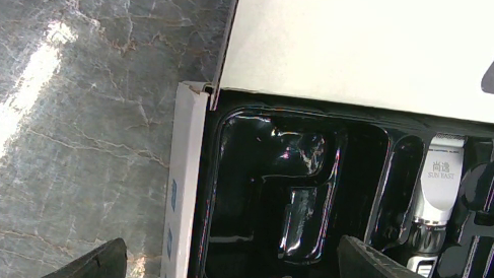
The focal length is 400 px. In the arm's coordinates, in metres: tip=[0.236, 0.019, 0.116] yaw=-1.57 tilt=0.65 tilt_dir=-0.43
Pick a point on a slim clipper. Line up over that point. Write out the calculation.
Slim clipper: pixel (436, 191)
Spot straight below the gripper: (199, 204)
Offset right in the image ≈ 0.158 m
Offset up in the image ≈ -0.010 m (measured parallel to the ground, though from here the point appears above the landing spot)
Image right, in the arm's axes = (cos(yaw), sin(yaw)) = (cos(-1.57), sin(-1.57)) = (0.001, -1.000)
Image up, in the arm's axes = (-sin(yaw), cos(yaw)) = (1.000, 0.001)
Move = offset right × image right + offset up × image up = 0.158 × (0.001, -1.000) + (-0.010) × (1.000, 0.001) = (-0.010, -0.158) m
New position = tip + move = (0.236, 0.019) + (-0.010, -0.158) = (0.226, -0.139) m
Length of the move = √((-0.010)² + (-0.158)²) = 0.158 m
Already lined up (within 0.02 m)? 0.158 ≥ 0.02, so no
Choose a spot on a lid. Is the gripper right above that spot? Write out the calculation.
Lid: pixel (416, 32)
Spot straight below the gripper: (199, 204)
Offset right in the image ≈ 0.098 m
Offset up in the image ≈ 0.080 m
Image right, in the arm's axes = (cos(yaw), sin(yaw)) = (cos(-1.57), sin(-1.57)) = (0.001, -1.000)
Image up, in the arm's axes = (-sin(yaw), cos(yaw)) = (1.000, 0.001)
Move = offset right × image right + offset up × image up = 0.098 × (0.001, -1.000) + 0.080 × (1.000, 0.001) = (0.080, -0.098) m
New position = tip + move = (0.236, 0.019) + (0.080, -0.098) = (0.316, -0.079) m
Length of the move = √(0.080² + (-0.098)²) = 0.127 m
Lined up (within 0.02 m)? 0.127 ≥ 0.02, so no
